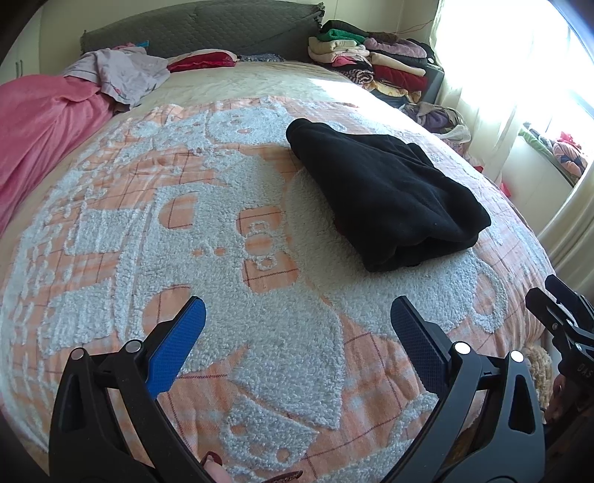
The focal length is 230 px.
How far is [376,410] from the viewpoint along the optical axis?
12.4 centimetres

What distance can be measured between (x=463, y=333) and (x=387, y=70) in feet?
5.919

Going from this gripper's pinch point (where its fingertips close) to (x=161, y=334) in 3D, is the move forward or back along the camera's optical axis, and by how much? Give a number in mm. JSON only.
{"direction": "back", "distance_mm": 57}

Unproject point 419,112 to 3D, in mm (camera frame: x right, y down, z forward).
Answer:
(863, -877, 1269)

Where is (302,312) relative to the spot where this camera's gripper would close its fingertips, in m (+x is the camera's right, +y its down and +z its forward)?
(0.005, 0.023, 0.039)

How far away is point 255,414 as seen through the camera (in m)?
0.116

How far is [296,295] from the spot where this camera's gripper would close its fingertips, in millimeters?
51

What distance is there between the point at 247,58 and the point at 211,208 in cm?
167.2

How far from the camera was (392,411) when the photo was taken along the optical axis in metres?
0.122

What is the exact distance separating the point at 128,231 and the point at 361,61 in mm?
1758

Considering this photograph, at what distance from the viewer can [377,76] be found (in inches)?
51.88

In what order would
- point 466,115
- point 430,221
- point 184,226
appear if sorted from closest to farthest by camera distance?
point 430,221
point 184,226
point 466,115

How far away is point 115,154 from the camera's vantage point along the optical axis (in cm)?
30.8

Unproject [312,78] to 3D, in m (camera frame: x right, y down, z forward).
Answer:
(0.076, -0.767, 0.913)

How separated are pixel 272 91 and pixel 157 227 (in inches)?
24.79

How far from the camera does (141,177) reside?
0.857 feet

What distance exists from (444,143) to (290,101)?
0.485 metres

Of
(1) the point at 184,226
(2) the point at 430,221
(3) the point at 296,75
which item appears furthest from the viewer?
(3) the point at 296,75

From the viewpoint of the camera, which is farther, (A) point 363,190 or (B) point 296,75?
(B) point 296,75

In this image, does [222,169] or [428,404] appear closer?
[428,404]

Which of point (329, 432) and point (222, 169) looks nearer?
point (329, 432)

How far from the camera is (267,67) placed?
107.6 cm

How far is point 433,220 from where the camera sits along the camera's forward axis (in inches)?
7.18

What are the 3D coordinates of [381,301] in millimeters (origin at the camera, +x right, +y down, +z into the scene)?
(74, 56, 183)

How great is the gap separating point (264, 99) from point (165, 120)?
27.1 centimetres

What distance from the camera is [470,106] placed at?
44.60 inches

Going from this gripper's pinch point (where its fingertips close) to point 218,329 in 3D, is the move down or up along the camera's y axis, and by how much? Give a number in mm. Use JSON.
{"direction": "down", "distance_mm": 33}
